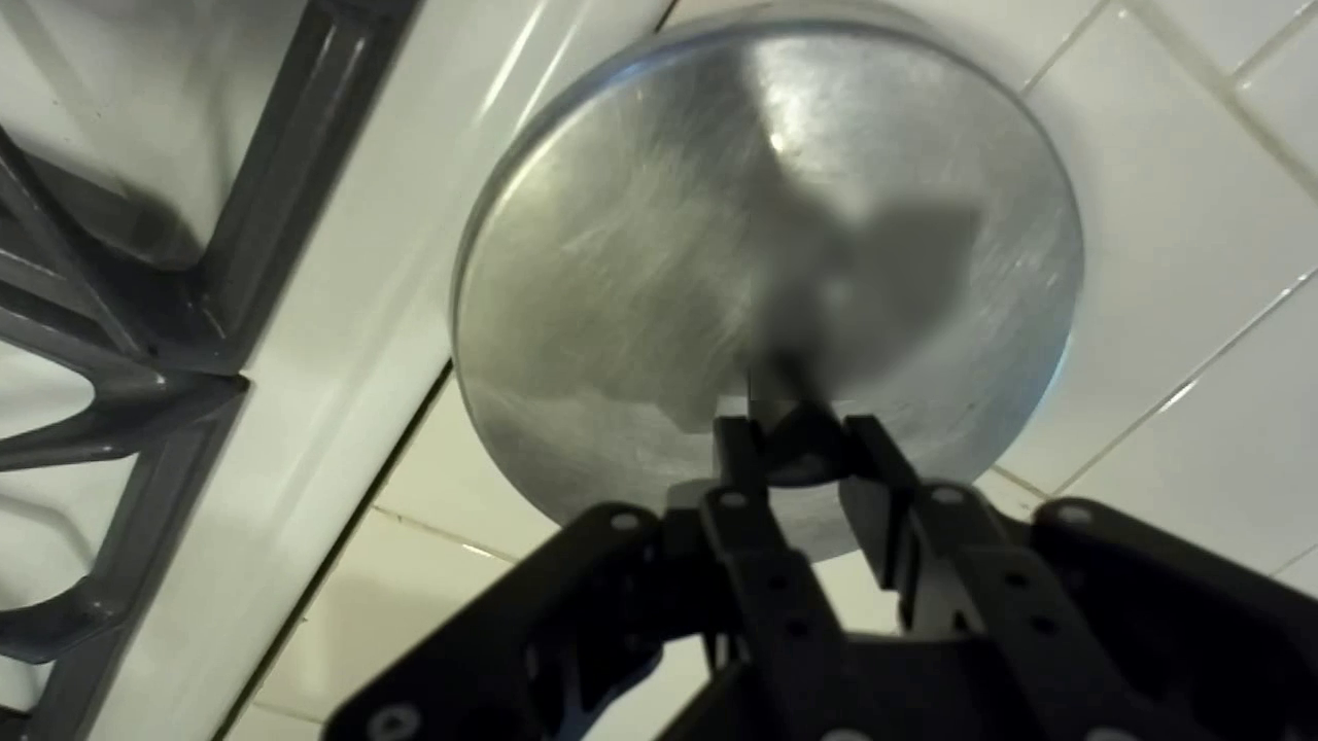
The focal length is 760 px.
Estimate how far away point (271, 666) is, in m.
0.286
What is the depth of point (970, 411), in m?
0.190
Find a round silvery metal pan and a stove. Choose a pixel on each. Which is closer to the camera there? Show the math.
Round silvery metal pan: at (785, 186), depth ≈ 15.6 cm
Stove: at (135, 305), depth ≈ 18.4 cm
Depths: 15.6 < 18.4
Answer: round silvery metal pan
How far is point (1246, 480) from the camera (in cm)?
26.0
